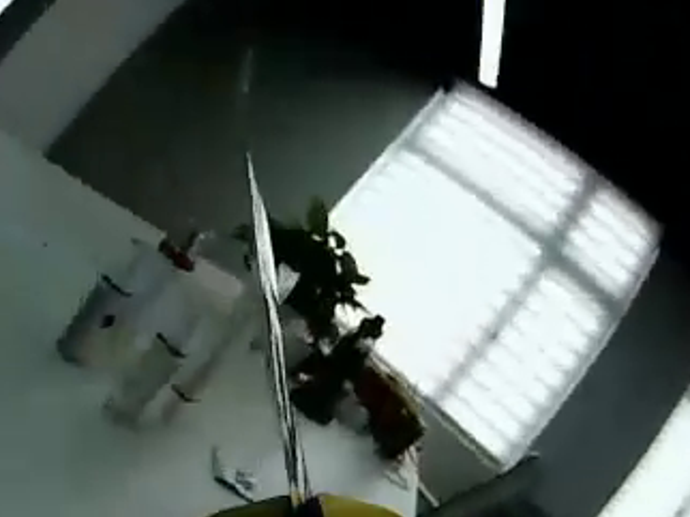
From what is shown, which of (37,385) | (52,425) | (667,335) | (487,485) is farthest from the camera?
(667,335)

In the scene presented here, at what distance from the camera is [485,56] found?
223.9 cm

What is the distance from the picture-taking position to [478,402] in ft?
7.463

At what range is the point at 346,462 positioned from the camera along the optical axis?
2.457 ft

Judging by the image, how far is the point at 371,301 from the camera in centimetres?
252.1

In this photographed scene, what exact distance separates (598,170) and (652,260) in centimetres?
64.2

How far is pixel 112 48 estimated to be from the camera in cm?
237.6

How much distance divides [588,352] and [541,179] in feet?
3.440

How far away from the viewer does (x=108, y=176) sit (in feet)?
9.871

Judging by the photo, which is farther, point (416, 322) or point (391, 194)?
point (391, 194)

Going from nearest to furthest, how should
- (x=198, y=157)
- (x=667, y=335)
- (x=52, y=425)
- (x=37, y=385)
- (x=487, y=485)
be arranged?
(x=52, y=425)
(x=37, y=385)
(x=487, y=485)
(x=667, y=335)
(x=198, y=157)

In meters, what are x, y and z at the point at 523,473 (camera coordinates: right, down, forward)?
(0.454, 0.511, 0.967)

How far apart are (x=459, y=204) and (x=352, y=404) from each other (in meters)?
1.819

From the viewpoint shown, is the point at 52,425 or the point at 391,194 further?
the point at 391,194

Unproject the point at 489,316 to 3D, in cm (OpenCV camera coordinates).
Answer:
(79.6, 30.5, 238.9)

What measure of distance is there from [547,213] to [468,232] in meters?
0.512

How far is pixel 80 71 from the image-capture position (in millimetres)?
2291

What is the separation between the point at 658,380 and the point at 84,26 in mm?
3917

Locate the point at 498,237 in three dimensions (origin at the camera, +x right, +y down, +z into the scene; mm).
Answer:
(881, -130, 2506)

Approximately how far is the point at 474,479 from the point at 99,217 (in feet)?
7.086

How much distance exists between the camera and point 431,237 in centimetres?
257.1

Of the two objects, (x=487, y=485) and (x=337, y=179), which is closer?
(x=487, y=485)

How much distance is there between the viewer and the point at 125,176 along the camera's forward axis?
9.764 ft
